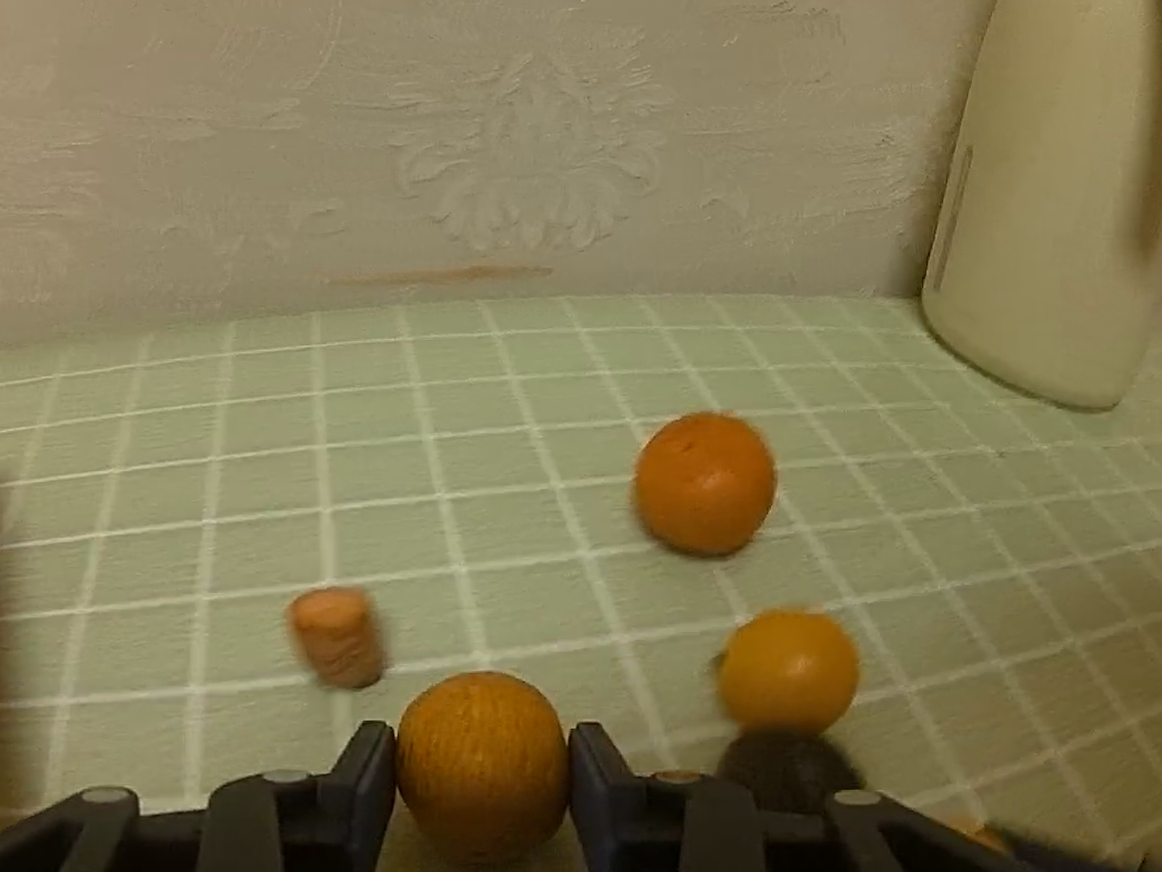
Moving the cream thermos jug over to the orange seen at (704,473) requires a horizontal shift in the frame to the left.
Along the image's vertical axis, the cream thermos jug is displaced from the orange seen at (704,473) in this direction: up.
